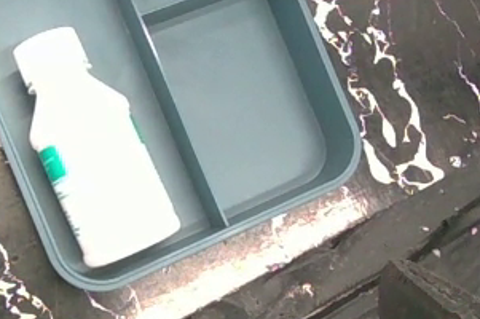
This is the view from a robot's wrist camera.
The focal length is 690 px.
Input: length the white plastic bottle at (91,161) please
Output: I'd guess 10.0 centimeters.
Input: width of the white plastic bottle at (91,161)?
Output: Around 4.2 centimeters across.
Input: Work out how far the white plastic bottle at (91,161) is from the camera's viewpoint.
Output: Approximately 28.8 centimeters.
